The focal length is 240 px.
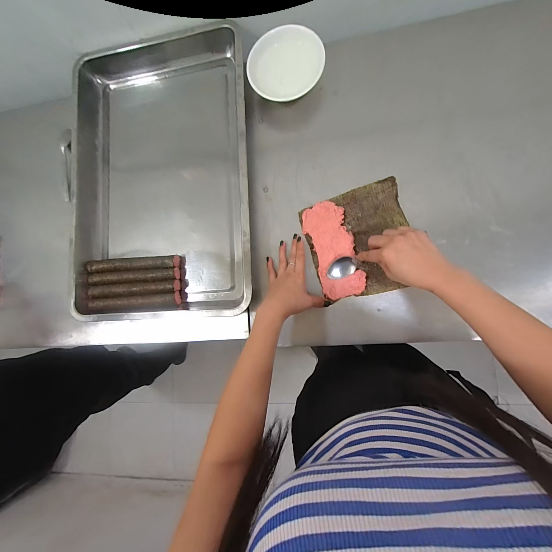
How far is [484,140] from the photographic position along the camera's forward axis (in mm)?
446

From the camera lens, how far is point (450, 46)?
1.635 ft

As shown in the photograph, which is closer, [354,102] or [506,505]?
[506,505]

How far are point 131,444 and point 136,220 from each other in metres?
1.332

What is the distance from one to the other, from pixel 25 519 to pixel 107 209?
160.1cm

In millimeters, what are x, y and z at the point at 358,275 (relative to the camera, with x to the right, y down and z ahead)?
(151, -1, 450)

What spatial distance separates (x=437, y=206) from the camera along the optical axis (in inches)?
17.81

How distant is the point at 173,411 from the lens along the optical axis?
1335 mm

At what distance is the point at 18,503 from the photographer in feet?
3.843

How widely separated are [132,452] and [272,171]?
1.577 meters

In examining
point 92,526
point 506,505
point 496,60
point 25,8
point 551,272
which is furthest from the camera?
point 92,526

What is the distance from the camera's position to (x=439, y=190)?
0.453m

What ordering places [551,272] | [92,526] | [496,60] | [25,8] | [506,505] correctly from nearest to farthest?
[506,505] < [551,272] < [496,60] < [25,8] < [92,526]

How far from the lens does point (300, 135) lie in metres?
0.497

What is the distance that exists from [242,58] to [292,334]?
0.550 metres

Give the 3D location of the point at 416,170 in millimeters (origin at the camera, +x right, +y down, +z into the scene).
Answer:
(263, -197, 461)

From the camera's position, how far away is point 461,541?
11.6 cm

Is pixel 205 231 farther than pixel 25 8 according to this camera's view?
No

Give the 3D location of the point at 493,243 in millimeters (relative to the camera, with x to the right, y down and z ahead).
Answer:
(380, -57, 430)

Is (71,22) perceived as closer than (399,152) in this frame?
No

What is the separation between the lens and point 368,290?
0.449 metres

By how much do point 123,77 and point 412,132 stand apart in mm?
674

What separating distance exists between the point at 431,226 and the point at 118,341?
2.263 feet
